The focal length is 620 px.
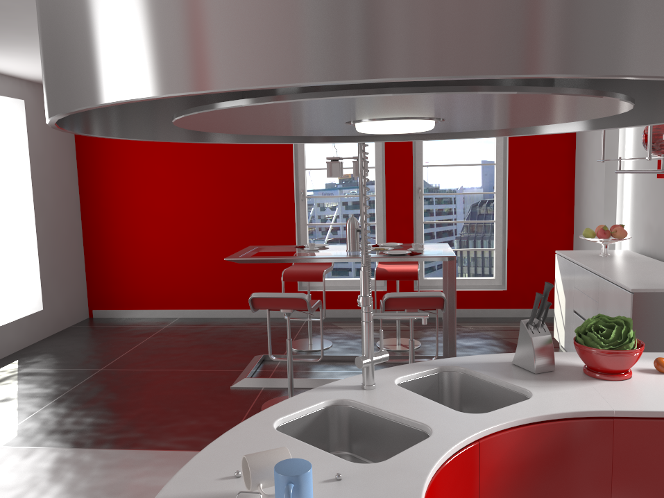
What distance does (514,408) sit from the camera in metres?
1.87

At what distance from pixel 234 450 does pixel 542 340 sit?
3.85 ft

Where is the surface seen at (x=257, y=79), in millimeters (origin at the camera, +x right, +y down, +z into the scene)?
(-39, -89, 325)

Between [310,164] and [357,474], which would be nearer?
[357,474]

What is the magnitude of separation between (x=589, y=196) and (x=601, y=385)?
14.3 feet

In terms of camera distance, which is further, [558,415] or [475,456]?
[558,415]

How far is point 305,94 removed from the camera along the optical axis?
16.7 inches

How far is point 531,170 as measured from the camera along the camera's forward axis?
256 inches

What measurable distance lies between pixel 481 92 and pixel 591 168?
19.8ft

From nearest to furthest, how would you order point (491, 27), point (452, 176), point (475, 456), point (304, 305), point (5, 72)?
point (491, 27), point (475, 456), point (304, 305), point (5, 72), point (452, 176)

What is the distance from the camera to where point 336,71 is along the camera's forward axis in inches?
12.3

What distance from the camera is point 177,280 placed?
23.2 ft

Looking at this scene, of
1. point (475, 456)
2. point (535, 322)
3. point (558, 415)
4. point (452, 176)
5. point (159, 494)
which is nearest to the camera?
point (159, 494)

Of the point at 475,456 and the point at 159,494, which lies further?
the point at 475,456

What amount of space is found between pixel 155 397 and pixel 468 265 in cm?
374

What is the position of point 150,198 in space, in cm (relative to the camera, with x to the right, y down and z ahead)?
(-206, -58, 699)

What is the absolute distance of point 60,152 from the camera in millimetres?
6708

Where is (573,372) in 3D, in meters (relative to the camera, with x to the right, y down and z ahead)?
(0.86, 0.44, 2.18)

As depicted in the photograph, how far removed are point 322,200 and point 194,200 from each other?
1.45 meters

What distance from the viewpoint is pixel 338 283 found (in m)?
6.98

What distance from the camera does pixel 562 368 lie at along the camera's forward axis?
2230mm

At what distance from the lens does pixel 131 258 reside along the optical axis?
7.10 m

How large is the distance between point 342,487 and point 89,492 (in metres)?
2.29
